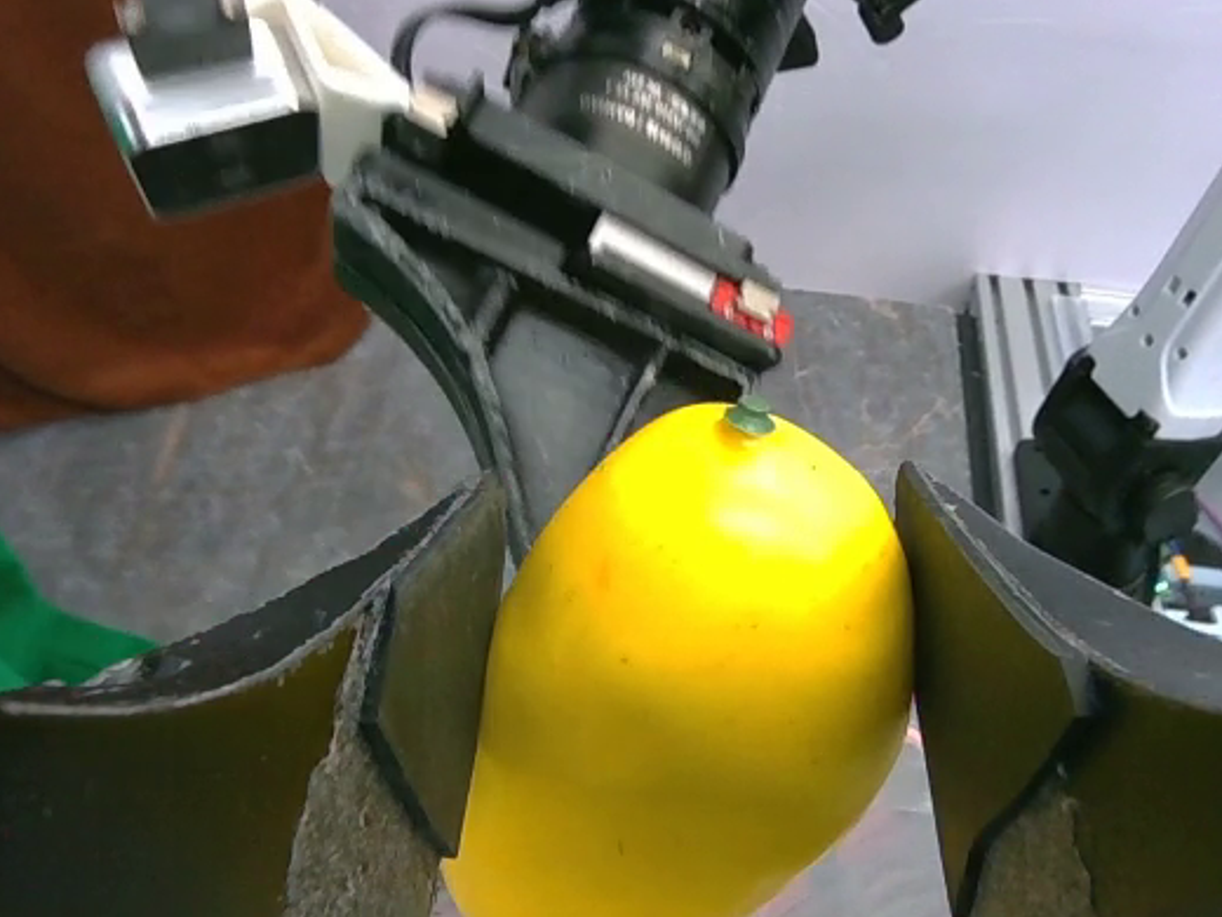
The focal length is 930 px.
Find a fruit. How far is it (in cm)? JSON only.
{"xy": [701, 727], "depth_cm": 11.4}
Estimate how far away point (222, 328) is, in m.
0.650
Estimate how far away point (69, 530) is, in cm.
56.5
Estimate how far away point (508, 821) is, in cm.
12.5
